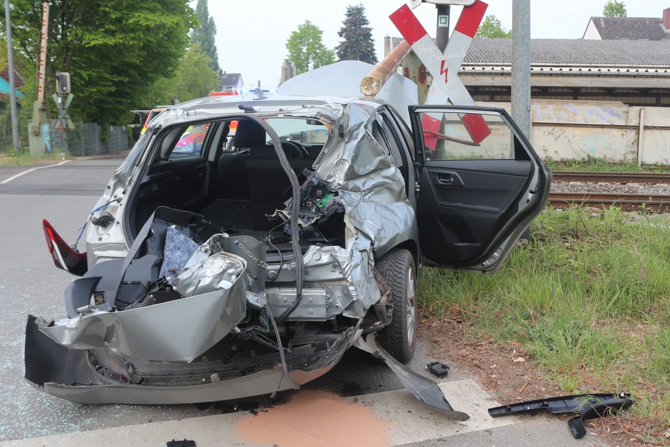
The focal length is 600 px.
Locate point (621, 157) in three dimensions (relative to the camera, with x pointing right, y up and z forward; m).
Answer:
(8.39, 1.94, 17.22)

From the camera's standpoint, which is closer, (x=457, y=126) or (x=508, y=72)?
(x=457, y=126)

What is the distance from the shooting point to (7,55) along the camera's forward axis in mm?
25242

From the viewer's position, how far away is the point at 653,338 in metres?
4.21

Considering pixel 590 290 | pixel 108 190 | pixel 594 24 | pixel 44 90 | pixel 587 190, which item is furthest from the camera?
pixel 594 24

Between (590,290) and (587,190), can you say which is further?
(587,190)

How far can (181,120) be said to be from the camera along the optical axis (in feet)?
13.7

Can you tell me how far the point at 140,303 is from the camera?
3123 mm

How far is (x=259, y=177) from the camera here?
480 centimetres

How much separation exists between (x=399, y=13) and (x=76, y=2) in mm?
23004

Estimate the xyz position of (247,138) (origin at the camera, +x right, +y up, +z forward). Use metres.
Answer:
(-0.95, 0.92, 6.47)

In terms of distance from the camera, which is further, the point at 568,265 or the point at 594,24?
the point at 594,24

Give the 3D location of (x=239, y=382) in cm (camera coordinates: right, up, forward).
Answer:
(-52, -87, 329)

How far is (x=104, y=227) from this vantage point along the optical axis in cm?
403

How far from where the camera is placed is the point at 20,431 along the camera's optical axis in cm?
350

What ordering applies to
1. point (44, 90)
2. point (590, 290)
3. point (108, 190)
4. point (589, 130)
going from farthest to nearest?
1. point (44, 90)
2. point (589, 130)
3. point (590, 290)
4. point (108, 190)

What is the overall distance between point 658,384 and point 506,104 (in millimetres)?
18050

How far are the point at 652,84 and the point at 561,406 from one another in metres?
22.9

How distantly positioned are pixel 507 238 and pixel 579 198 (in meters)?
5.05

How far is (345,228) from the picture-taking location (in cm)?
371

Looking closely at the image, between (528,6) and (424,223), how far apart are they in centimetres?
279

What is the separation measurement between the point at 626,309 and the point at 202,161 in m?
4.35

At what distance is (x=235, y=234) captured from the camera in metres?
4.65
